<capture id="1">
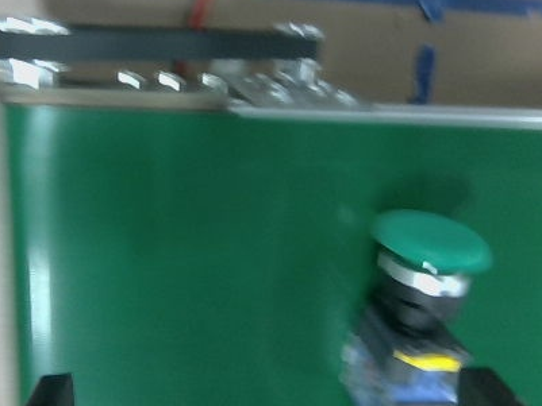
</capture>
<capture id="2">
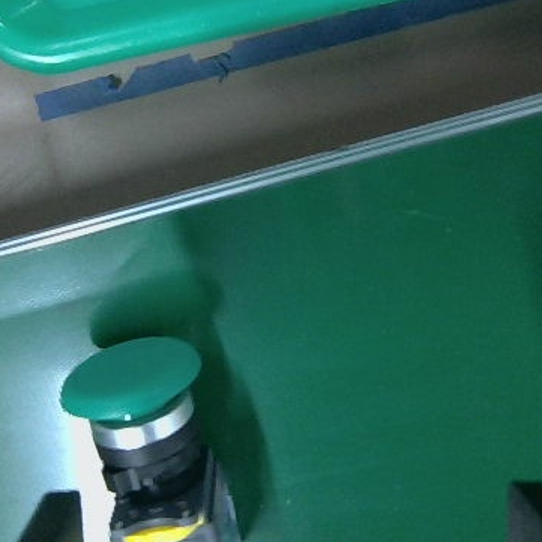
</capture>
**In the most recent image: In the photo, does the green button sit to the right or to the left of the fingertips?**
left

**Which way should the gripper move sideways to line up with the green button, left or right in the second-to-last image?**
right

